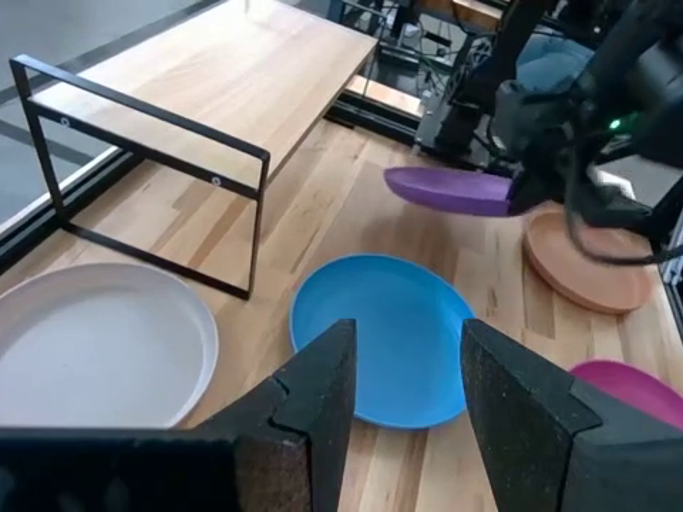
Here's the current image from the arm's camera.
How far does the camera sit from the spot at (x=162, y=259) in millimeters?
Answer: 480 millimeters
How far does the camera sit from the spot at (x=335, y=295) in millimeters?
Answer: 483 millimeters
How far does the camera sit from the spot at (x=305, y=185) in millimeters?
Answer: 623 millimeters
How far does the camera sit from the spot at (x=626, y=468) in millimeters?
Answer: 47 millimeters
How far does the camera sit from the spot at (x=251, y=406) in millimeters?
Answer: 65 millimeters
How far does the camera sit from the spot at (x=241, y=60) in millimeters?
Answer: 509 millimeters
